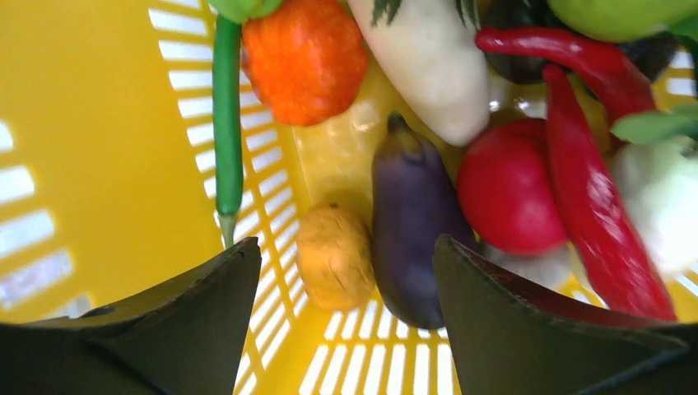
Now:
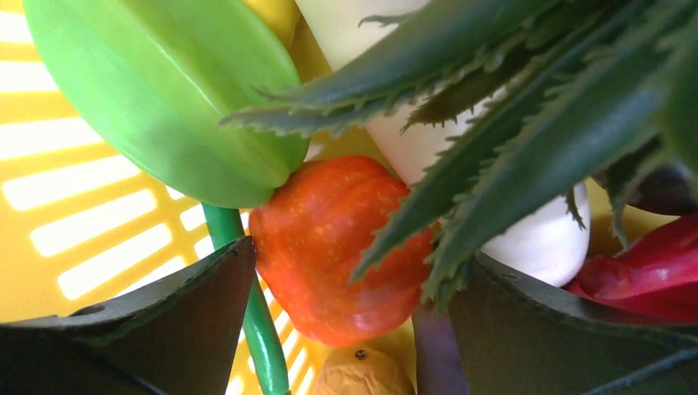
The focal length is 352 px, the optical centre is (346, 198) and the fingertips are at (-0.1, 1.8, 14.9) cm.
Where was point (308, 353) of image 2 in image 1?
[292, 193]
